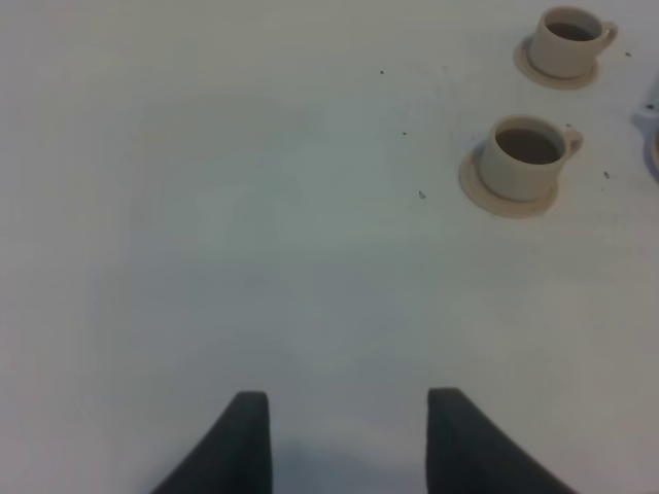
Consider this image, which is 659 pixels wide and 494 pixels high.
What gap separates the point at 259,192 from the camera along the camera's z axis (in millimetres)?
421

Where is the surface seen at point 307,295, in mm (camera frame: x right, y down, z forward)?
(-17, 27, 376)

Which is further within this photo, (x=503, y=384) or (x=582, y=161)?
(x=582, y=161)

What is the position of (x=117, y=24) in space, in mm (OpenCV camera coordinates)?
(-177, -185, 514)

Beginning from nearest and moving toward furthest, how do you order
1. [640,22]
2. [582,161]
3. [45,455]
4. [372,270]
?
[45,455]
[372,270]
[582,161]
[640,22]

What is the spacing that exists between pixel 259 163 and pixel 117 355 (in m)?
0.163

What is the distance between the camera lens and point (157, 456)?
31.9 centimetres

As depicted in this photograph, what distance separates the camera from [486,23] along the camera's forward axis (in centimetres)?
54.4

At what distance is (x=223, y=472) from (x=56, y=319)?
0.307 meters

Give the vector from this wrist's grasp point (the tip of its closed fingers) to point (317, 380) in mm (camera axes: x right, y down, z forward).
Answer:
(-13, 42, 222)

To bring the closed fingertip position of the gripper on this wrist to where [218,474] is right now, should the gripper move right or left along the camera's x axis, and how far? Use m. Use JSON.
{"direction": "left", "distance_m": 0.020}

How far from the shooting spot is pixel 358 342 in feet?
1.182

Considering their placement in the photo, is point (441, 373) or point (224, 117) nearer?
point (441, 373)

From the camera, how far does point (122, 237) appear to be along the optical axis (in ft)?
1.294

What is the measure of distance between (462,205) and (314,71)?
16.7 centimetres

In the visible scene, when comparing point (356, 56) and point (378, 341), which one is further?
point (356, 56)

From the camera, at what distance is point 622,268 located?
403 mm

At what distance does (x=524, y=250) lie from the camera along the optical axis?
406 mm

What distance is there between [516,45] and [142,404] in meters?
0.409

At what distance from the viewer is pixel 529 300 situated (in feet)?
1.259

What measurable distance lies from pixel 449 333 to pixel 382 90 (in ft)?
0.703

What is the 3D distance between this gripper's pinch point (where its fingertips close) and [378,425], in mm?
219

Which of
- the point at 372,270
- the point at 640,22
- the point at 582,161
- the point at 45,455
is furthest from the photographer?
the point at 640,22

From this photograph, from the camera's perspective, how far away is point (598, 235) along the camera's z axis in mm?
418

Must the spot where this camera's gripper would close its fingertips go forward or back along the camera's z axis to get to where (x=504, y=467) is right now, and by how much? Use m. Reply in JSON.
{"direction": "back", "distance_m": 0.035}

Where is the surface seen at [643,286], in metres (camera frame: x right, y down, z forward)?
(0.193, 0.022, 0.396)

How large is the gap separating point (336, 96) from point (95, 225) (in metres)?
0.202
